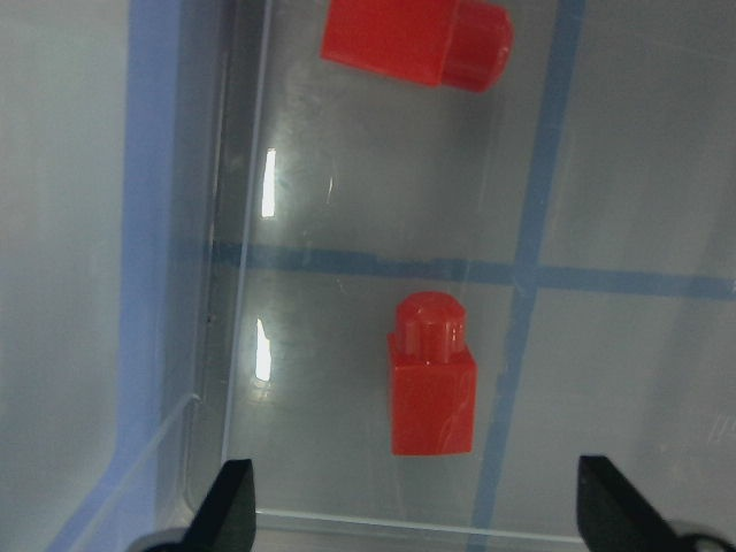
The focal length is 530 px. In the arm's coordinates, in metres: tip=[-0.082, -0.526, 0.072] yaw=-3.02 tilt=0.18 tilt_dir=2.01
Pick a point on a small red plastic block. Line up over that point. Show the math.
Small red plastic block: at (431, 392)
Where the gripper would land: (399, 407)
Error right in the picture ≈ 0.012 m
Error up in the picture ≈ 0.006 m
Picture right, in the arm's axes = (cos(yaw), sin(yaw)) = (cos(-3.02), sin(-3.02)) = (-0.993, -0.121)
Picture up, in the arm's axes = (-sin(yaw), cos(yaw)) = (0.121, -0.993)
Move = error right × picture right + error up × picture up = 0.012 × (-0.993, -0.121) + 0.006 × (0.121, -0.993) = (-0.011, -0.007) m
Target = tip + move = (-0.082, -0.526) + (-0.011, -0.007) = (-0.093, -0.533) m
Length of the move = √((-0.011)² + (-0.007)²) = 0.013 m
Lined up before the move (within 0.02 m)? 0.013 < 0.02, so yes
